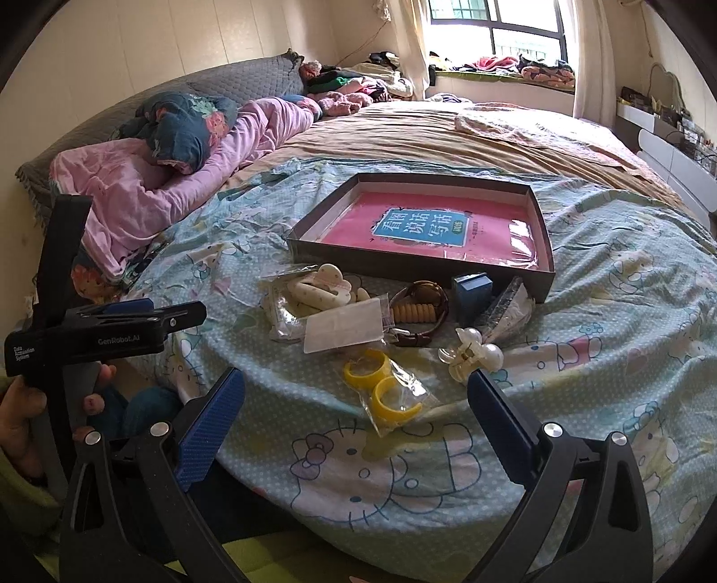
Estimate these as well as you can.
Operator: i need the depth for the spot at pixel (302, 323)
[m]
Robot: Looks like 0.253m.
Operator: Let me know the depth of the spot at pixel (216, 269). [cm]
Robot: That's 36.4cm.
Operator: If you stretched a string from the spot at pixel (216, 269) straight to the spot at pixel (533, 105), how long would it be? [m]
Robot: roughly 2.953m
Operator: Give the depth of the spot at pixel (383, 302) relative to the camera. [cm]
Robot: Estimated at 22.6cm.
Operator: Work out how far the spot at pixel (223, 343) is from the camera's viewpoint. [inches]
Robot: Close to 10.4in.
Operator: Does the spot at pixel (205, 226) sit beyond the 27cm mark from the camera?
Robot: yes
